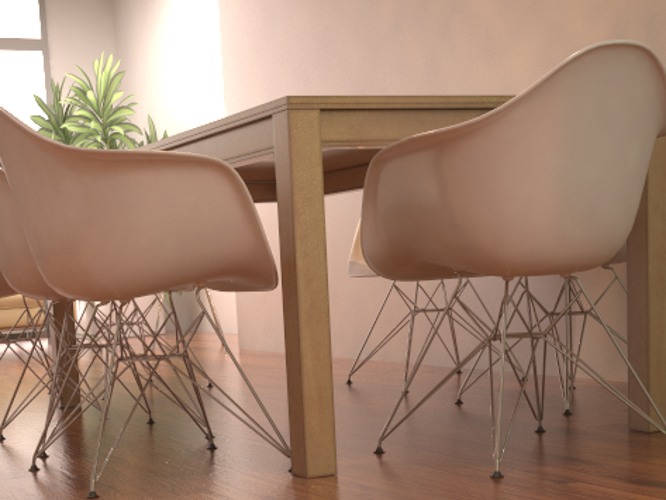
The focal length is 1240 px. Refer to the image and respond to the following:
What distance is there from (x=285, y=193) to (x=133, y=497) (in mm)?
725

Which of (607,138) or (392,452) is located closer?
(607,138)

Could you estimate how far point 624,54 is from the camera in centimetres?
263

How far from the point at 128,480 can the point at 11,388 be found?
2856mm

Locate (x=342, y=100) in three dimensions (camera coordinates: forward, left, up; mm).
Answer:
(2750, -18, 310)

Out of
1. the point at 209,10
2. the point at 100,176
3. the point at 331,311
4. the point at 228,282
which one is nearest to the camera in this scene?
the point at 100,176

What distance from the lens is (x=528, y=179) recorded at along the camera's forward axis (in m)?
2.65

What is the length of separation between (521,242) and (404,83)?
2985 mm

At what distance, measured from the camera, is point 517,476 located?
2588mm

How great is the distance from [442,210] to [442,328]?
8.75ft

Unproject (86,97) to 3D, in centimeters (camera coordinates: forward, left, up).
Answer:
(939, 182, 111)

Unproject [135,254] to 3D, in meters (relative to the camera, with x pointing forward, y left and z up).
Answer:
(2.67, 0.42, -0.01)

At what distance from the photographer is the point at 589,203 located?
8.84 feet

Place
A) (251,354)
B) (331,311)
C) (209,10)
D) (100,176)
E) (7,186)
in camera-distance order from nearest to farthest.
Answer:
(100,176) < (7,186) < (331,311) < (251,354) < (209,10)

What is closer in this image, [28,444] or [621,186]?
[621,186]

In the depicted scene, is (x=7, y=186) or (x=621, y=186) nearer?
(x=621, y=186)

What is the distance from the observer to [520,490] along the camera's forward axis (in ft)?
7.97

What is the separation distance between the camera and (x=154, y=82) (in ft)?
34.0

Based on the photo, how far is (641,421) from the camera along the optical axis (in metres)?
3.15

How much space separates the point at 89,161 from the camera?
2602 mm

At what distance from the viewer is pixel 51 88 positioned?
35.7 feet

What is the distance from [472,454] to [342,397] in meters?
1.43

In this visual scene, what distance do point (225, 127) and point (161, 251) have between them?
0.43 metres
